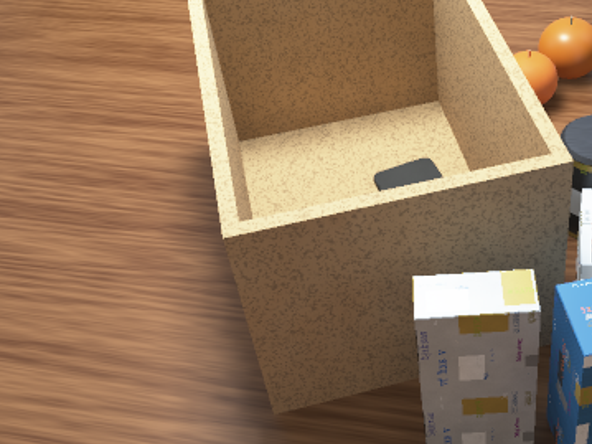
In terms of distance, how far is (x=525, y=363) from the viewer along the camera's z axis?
67.2cm

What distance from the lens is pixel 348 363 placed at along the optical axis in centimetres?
79.4

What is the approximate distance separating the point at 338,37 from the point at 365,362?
1.245ft

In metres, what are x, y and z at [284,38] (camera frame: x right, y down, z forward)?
(-0.012, -0.193, 0.998)

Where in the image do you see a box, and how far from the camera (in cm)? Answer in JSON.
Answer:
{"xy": [477, 360], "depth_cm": 67.2}

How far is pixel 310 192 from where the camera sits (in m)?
1.009

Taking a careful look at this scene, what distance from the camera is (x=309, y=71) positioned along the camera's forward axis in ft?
3.386

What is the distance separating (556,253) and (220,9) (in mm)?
434

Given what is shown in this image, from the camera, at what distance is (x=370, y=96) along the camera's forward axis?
106.8cm

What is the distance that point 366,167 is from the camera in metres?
1.023

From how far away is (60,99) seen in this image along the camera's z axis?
1.192 m

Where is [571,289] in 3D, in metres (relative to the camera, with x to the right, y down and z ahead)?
(0.195, 0.049, 0.651)

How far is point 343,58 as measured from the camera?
3.367 feet
